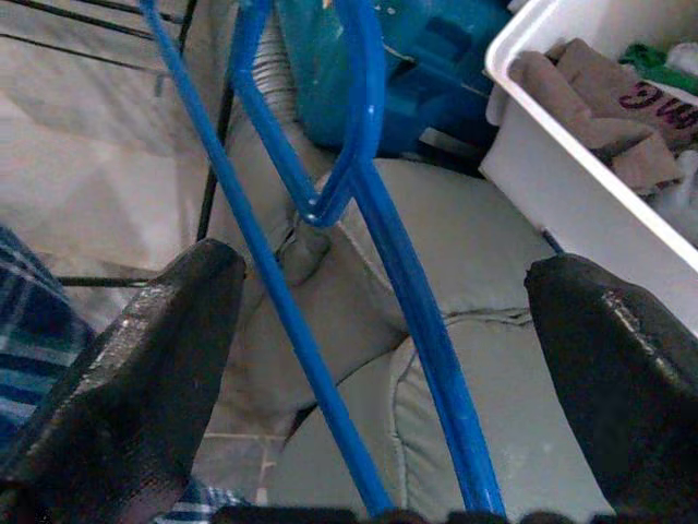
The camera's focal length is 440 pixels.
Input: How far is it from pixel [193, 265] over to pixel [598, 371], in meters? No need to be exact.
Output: Approximately 0.07 m.
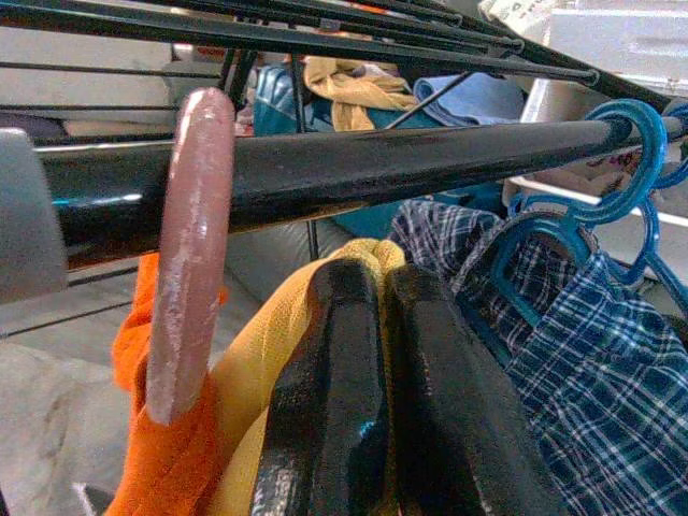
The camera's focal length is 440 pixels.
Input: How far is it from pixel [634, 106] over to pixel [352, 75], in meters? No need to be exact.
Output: Approximately 0.73 m.
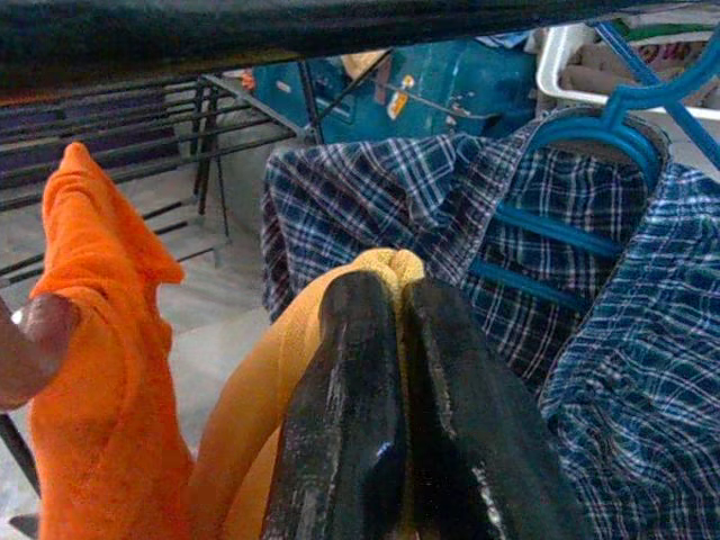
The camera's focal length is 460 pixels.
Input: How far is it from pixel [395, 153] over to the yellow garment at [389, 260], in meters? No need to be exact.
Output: Approximately 0.17 m.
